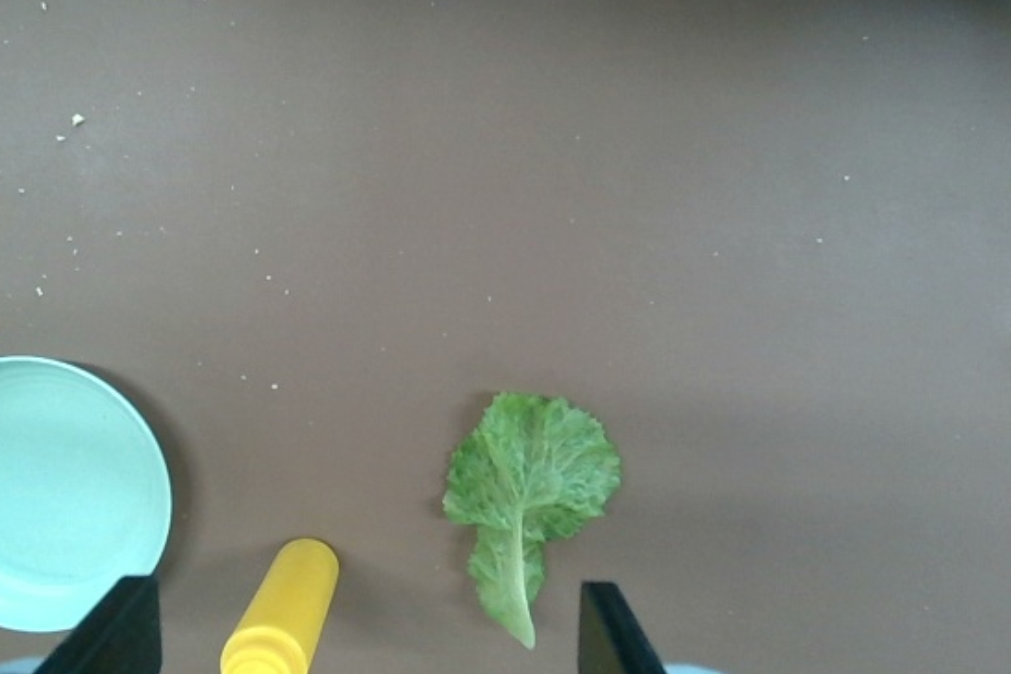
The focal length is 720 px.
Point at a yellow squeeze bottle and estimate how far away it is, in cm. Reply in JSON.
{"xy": [267, 652], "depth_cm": 37.3}
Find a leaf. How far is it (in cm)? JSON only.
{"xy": [536, 471], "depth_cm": 49.5}
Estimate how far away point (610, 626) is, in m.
0.127
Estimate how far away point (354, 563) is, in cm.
52.4
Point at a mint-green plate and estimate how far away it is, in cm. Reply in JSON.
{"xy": [30, 489], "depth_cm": 51.7}
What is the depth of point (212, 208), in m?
0.495
